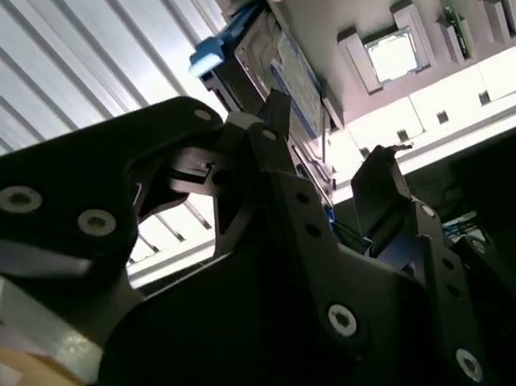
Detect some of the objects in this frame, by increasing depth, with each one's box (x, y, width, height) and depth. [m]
1. hard drive: [190, 1, 142, 202], 0.189 m
2. black cable: [438, 181, 27, 39], 1.345 m

